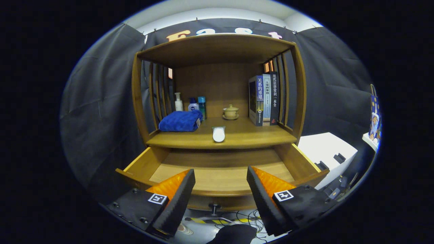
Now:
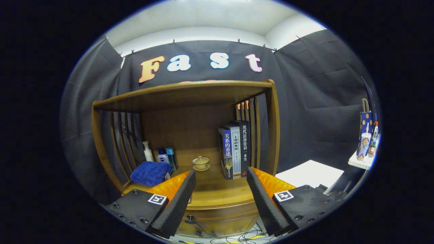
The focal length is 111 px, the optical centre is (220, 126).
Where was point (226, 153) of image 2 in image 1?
[259, 95]
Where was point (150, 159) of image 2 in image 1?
[180, 109]
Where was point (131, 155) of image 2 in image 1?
[163, 103]
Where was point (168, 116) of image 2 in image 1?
[200, 70]
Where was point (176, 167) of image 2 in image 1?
[205, 118]
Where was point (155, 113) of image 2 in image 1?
[187, 67]
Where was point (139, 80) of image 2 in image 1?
hidden
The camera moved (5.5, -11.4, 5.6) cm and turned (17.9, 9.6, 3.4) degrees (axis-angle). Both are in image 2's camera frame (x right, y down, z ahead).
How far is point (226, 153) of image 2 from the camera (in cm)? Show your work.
In image 1: (259, 95)
Lens distortion: too large to triangulate
Depth by eye ~ 40.4 cm
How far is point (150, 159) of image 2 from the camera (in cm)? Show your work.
In image 1: (180, 109)
Lens distortion: too large to triangulate
Depth by eye ~ 49.7 cm
